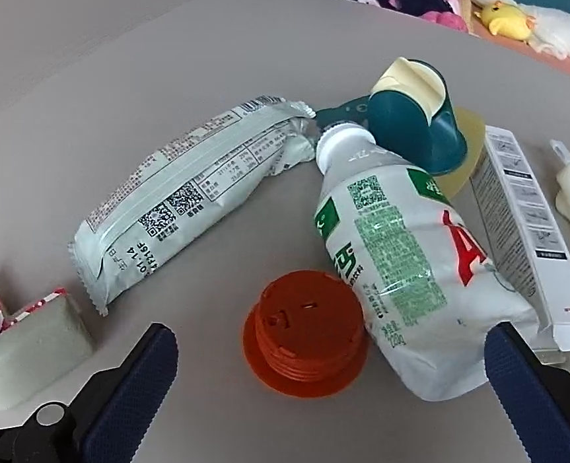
Question: Of the spot at (97, 277) and the spot at (341, 26), is the latter farther from the camera?
Answer: Yes

Question: depth from camera for the spot at (510, 147)
(in inches) Number only.
Answer: 8.3

Question: Relative to the camera, is the spot at (240, 326) farther off than the spot at (72, 64)?
Answer: No

Question: Can you tell me which is farther away, the spot at (351, 45) or the spot at (475, 26)?
Answer: spot at (475, 26)

Question: How far off is the spot at (341, 26) from the spot at (510, 147)? (in inches) Number only.
Answer: 9.5

